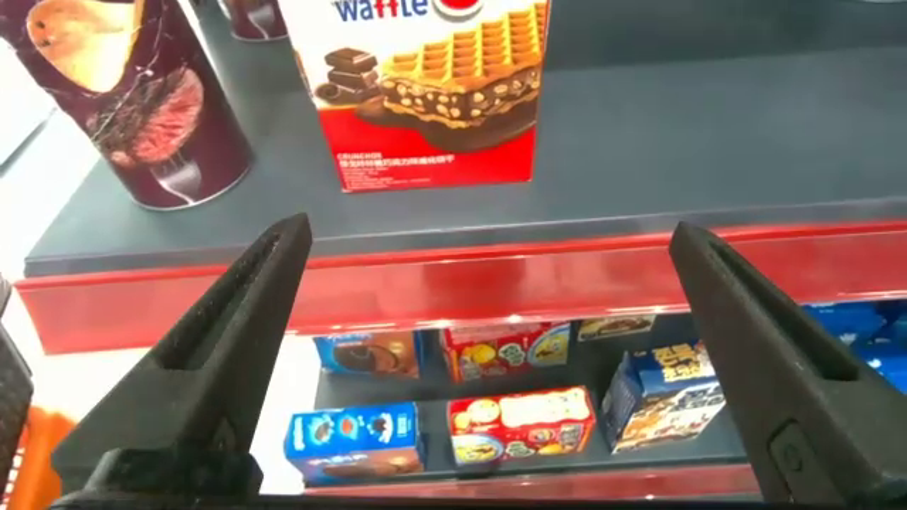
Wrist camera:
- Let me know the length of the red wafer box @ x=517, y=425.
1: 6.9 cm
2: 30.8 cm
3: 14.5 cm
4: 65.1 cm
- 3: 14.5 cm
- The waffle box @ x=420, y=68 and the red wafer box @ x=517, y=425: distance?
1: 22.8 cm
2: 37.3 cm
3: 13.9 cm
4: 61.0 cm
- 2: 37.3 cm
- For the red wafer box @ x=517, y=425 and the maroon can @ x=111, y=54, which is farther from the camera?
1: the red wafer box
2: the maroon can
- 1: the red wafer box
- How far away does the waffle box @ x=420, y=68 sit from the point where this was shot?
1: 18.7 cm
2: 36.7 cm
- 1: 18.7 cm
